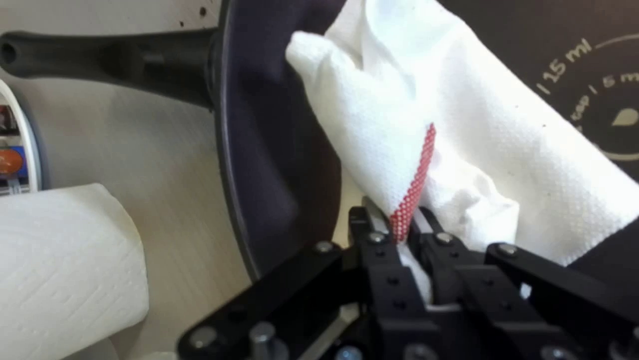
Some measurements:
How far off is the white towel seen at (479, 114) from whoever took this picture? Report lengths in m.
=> Approximately 0.154 m.
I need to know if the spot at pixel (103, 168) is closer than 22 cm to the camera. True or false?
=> False.
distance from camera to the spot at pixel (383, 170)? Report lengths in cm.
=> Approximately 14.3 cm.
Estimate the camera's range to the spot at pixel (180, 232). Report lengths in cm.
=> Approximately 30.2 cm.
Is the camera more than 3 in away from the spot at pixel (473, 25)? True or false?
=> True.
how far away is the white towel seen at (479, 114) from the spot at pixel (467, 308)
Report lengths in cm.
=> Approximately 8.9 cm.
